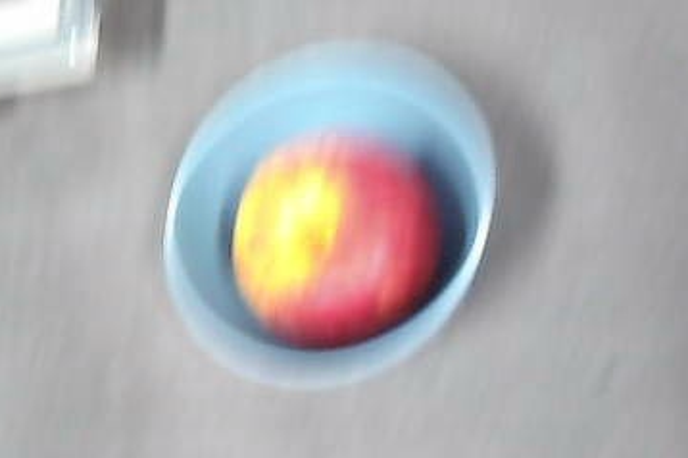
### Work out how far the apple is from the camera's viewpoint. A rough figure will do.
Judging by eye, the apple is 292 mm from the camera.

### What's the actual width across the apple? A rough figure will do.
The true width of the apple is 72 mm.

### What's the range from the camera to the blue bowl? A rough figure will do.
Judging by eye, the blue bowl is 322 mm from the camera.

